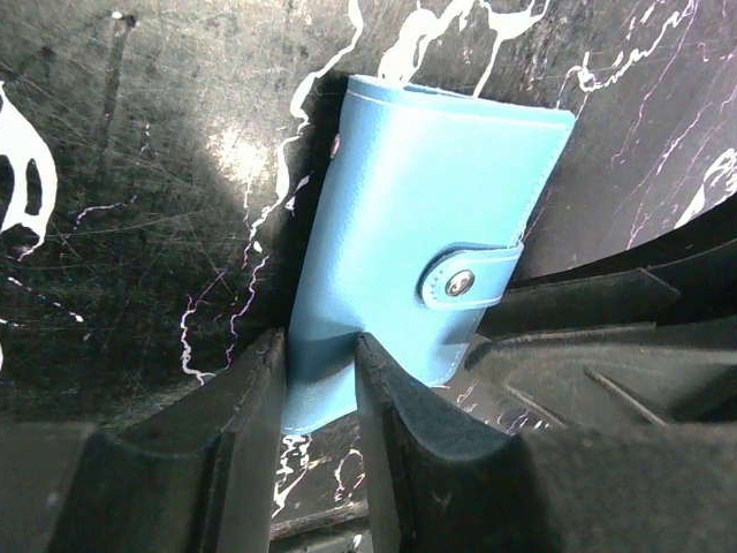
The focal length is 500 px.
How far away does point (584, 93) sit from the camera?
17.0 cm

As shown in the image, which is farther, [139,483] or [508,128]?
[508,128]

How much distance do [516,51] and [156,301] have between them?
0.118 m

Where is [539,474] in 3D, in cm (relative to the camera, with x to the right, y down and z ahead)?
(1.1, 1.3, 3.3)

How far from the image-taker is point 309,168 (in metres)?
0.123

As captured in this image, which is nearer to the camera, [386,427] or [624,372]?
[386,427]

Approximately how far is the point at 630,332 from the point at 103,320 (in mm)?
153

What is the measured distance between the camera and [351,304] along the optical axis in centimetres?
13.5

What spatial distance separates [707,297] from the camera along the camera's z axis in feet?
0.610

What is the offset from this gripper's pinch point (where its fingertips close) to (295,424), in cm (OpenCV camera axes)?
(-0.7, 2.6, 0.3)

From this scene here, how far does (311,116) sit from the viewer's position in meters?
0.116

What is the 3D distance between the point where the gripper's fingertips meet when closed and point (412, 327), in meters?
0.030

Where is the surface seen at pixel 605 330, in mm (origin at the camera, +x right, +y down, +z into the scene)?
(75, 17, 165)

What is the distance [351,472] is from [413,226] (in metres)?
0.135

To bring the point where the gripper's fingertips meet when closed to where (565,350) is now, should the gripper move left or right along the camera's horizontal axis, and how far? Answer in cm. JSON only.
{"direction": "right", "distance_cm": 7.7}

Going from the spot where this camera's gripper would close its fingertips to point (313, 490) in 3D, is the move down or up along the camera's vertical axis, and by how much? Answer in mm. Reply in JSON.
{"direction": "down", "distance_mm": 72}

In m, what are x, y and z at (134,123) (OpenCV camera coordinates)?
(-0.046, -0.030, 0.094)

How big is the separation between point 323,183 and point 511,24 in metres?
0.067

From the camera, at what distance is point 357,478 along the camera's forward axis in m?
0.225

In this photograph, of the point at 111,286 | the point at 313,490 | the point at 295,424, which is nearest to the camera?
the point at 111,286

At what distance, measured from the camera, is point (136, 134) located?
0.095m

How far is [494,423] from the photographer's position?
28.1 centimetres

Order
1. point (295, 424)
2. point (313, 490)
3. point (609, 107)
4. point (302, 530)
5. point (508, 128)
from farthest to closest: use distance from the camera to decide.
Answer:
point (302, 530)
point (313, 490)
point (609, 107)
point (295, 424)
point (508, 128)

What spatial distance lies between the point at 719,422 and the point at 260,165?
0.159 m

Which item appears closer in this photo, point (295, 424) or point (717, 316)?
point (295, 424)

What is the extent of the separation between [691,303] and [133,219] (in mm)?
187

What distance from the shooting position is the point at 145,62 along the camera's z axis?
0.295ft
